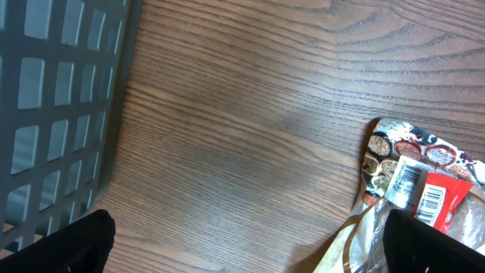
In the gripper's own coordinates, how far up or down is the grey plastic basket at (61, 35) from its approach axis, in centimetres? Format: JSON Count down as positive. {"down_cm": -6.4}
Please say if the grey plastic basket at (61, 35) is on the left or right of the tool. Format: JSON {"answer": "left"}
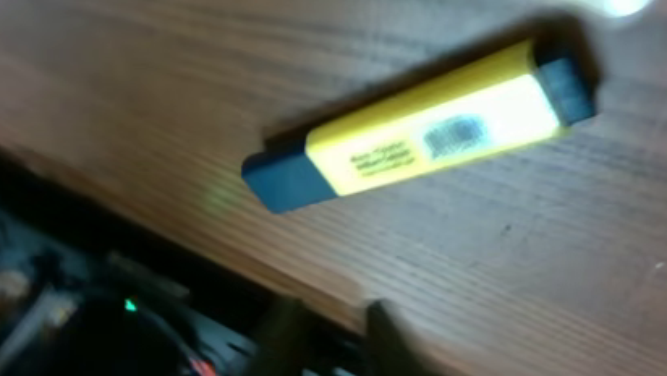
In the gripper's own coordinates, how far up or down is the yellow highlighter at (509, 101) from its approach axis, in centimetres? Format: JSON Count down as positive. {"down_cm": -2.3}
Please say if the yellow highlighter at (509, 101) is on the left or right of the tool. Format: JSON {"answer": "right"}
